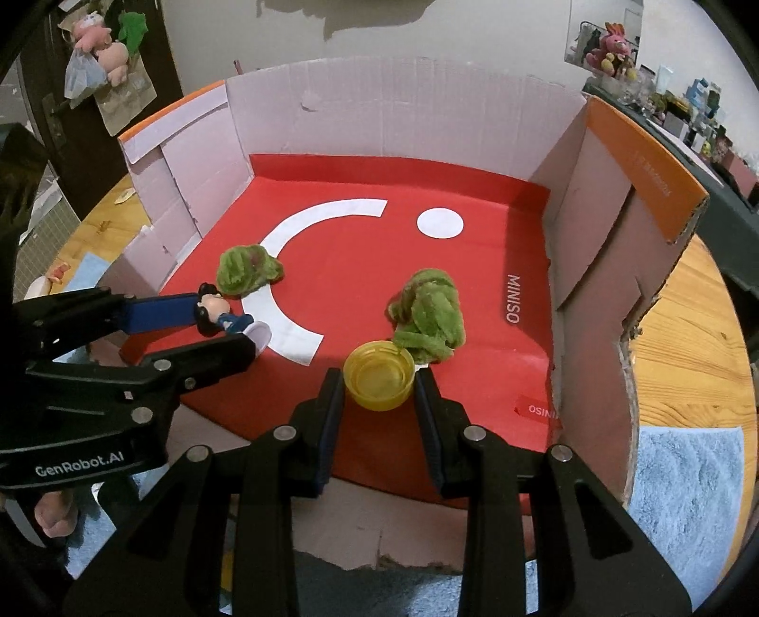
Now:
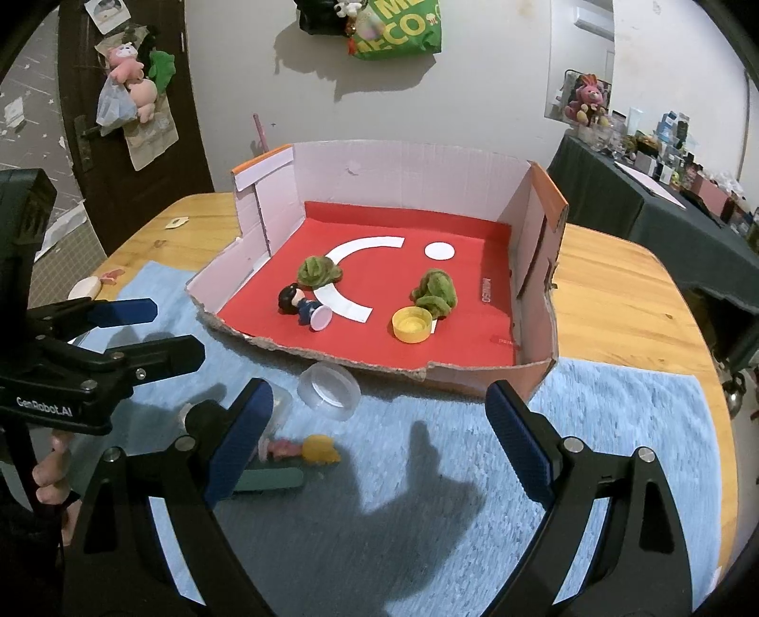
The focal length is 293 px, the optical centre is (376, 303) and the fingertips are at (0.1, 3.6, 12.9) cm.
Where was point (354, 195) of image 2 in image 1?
[316, 140]
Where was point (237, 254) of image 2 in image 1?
[149, 247]
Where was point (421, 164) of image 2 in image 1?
[413, 88]
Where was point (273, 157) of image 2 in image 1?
[189, 104]
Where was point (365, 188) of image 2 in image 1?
[330, 128]
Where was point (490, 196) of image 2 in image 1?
[520, 140]
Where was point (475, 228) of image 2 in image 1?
[496, 188]
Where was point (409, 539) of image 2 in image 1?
out of view
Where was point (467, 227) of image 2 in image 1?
[483, 186]
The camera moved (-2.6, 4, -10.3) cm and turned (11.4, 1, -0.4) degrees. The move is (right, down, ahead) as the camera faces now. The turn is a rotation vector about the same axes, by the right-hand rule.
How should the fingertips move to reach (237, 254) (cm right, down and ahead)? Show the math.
Same point in image 1: (149, 247)
Lens distortion: too large to triangulate
Estimated depth ~ 26.1 cm
Right of the camera ~ -13.7 cm
Down from the camera ~ -4.8 cm
Offset = (right, down, depth) - fingertips = (-13.7, -4.8, 26.1) - (0.1, 3.6, 12.9) = (-13.8, -8.4, 13.2) cm
Between the fingers? no
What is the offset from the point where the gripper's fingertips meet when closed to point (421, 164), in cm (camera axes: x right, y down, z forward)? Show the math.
Same point in image 1: (413, 88)
Lens distortion: large, but it has little effect on this depth
With the camera's turn undone = (413, 88) rotated by (-11.4, -1, 0.4) degrees = (405, 168)
Shift in x = 405 - 421 = -16 px
Pixels from centre = 405 - 376 = 29 px
Depth = (focal length * move right - pixels from centre * move ahead) / shift = (293 * (-2.6) - 29 * (-10.3)) / (-16) = (-761.8 - (-298.7)) / (-16) = -463.1 / (-16) = 28.9 cm
Right of the camera ~ 4.9 cm
Down from the camera ~ -15.0 cm
Offset = (right, down, depth) - fingertips = (4.9, -15.0, 28.9) - (0.1, 3.6, 12.9) = (4.8, -18.6, 16.0) cm
Between the fingers? no
